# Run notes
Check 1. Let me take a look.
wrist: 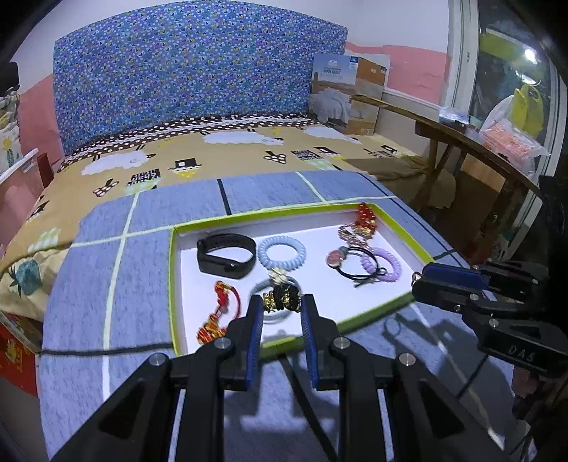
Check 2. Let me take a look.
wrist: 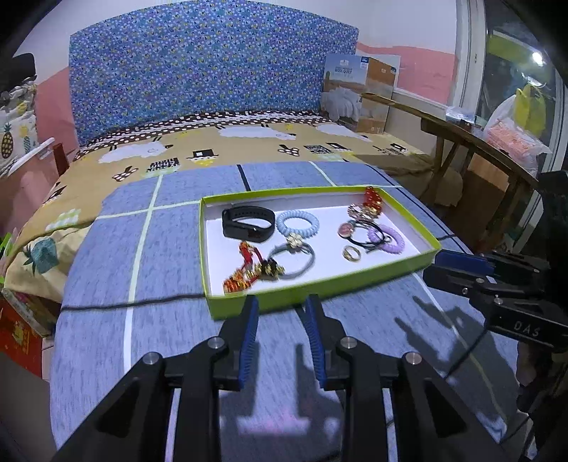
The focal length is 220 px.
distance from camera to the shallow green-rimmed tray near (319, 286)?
17.9 centimeters
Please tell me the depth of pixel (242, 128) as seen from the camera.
96.2 centimeters
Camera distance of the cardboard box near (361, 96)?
55.5 centimeters
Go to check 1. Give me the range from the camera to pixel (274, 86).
115.7 centimeters
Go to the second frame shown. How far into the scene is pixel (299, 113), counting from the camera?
133.5 centimeters
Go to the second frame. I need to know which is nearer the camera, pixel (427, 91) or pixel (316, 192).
pixel (316, 192)
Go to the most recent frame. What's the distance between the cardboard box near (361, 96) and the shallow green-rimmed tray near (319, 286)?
67.9 centimeters
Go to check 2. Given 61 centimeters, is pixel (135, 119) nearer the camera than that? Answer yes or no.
no
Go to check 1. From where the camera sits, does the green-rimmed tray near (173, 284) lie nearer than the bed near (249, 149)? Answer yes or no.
yes
